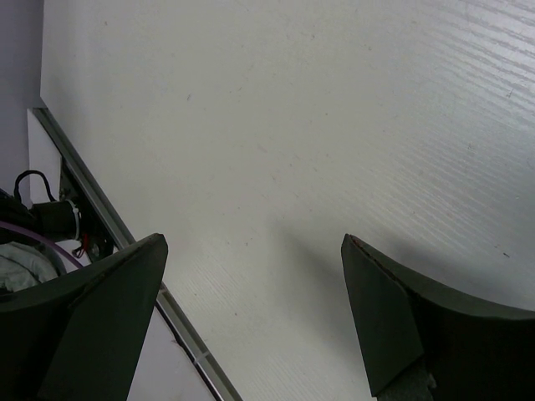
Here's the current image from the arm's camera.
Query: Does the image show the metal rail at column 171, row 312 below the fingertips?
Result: yes
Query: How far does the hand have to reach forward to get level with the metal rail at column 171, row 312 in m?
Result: 0.056m
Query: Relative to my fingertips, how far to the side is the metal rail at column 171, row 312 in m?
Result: 0.102m left
